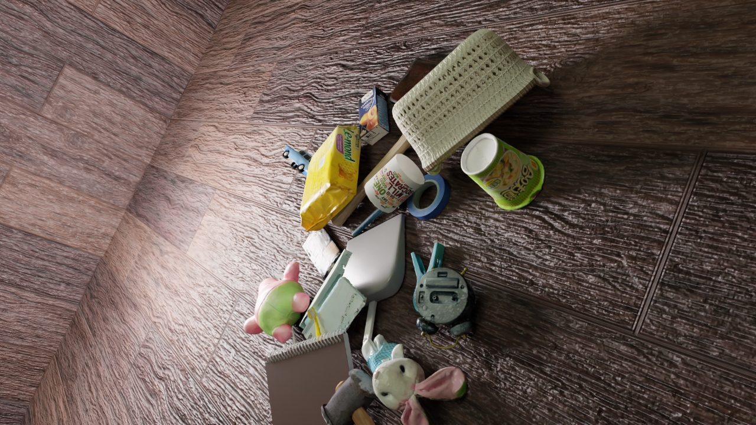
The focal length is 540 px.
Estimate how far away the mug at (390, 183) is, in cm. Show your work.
Endpoints: (373, 204), (415, 163)
Physical size ≈ 11.4 cm
Size in pixels = sqrt((415 - 373)^2 + (204 - 163)^2) = 59 px
Distance = focal length * physical size / size in pixels = 540 * 11.4 / 59 = 104.3 cm
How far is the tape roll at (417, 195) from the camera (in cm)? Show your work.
Endpoints: (442, 177), (414, 217)
Physical size ≈ 9.2 cm
Size in pixels = sqrt((442 - 414)^2 + (217 - 177)^2) = 49 px
Distance = focal length * physical size / size in pixels = 540 * 9.2 / 49 = 101.4 cm
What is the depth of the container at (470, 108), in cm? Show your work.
Endpoints: (406, 140), (517, 53)
Physical size ≈ 23.7 cm
Size in pixels = sqrt((517 - 406)^2 + (140 - 53)^2) = 141 px
Distance = focal length * physical size / size in pixels = 540 * 23.7 / 141 = 90.8 cm
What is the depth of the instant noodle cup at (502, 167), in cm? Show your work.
Endpoints: (472, 139), (533, 199)
Physical size ≈ 13.5 cm
Size in pixels = sqrt((533 - 472)^2 + (199 - 139)^2) = 86 px
Distance = focal length * physical size / size in pixels = 540 * 13.5 / 86 = 84.8 cm
